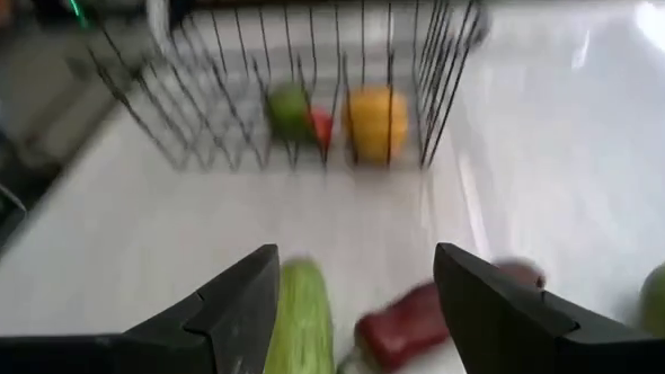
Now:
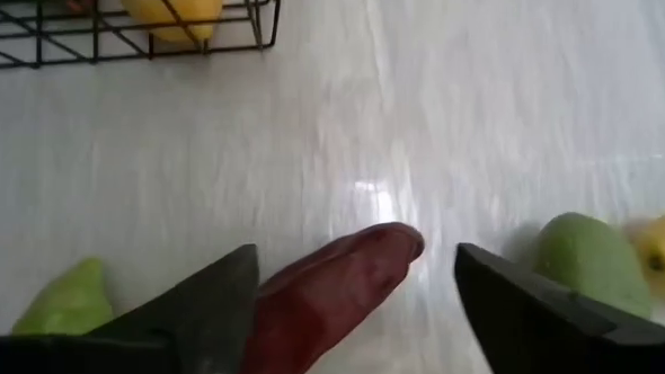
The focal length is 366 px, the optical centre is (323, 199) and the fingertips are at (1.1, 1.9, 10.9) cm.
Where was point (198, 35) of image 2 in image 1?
[390, 154]
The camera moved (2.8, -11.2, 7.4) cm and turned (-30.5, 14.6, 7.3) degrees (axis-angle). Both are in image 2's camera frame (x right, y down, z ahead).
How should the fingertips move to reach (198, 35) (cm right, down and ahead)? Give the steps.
Same point in image 1: (390, 154)
Lens distortion: small
With the camera's turn undone = (390, 154) rotated by (30.5, -14.6, -7.3) degrees = (276, -84)
Disparity in y = -84 - 35 = -119 px
Pixels from centre = -84 - 199 = -283 px
Depth = (focal length * move down - pixels from centre * move ahead) / disparity = (366 * (-11.2) - (-283) * 7.4) / (-119) = (-4099.2 - (-2094.2)) / (-119) = -2005 / (-119) = 16.8 cm
Right of the camera = (x - centre x) * depth / focal length = (198 - 323) * 16.8 / 366 = -5.7 cm
Down from the camera = (y - centre y) * depth / focal length = (35 - 199) * 16.8 / 366 = -7.5 cm
Offset = (right, down, depth) - fingertips = (-5.7, -7.5, 16.8) - (1.1, 1.9, 10.9) = (-6.8, -9.4, 5.9) cm
Between the fingers? no
